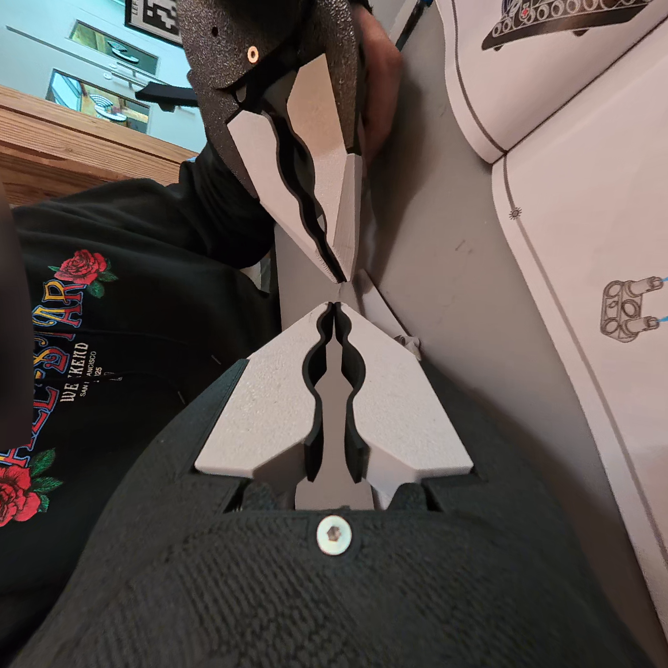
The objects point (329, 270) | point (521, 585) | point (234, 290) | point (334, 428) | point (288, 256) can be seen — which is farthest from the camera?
point (234, 290)

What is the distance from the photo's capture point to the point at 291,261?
12.63 inches

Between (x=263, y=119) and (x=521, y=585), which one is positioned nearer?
(x=521, y=585)

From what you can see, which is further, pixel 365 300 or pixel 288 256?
pixel 288 256

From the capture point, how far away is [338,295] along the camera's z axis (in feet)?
0.747

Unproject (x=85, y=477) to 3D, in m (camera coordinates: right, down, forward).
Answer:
(-0.224, 0.129, 0.265)

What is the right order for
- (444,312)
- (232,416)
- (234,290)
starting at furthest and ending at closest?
(234,290) → (444,312) → (232,416)

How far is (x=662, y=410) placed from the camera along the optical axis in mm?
77

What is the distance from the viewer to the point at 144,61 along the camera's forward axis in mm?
3401

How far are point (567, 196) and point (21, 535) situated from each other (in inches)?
15.90

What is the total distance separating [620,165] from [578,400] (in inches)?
2.72

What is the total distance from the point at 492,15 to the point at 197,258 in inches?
14.01

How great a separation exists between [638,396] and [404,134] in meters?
0.172

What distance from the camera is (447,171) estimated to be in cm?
14.5

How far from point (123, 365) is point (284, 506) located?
214 mm

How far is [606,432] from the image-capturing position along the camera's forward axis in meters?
0.086

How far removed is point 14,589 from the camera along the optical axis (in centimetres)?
22.3

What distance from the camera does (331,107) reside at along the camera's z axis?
0.133m

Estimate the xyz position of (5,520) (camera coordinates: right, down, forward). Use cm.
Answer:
(-26.0, 14.7, 23.3)

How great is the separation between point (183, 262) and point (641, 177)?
1.288 feet

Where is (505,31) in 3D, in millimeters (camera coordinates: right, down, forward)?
(59, -105, 100)

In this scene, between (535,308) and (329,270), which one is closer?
(535,308)

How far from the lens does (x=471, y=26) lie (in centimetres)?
12.0
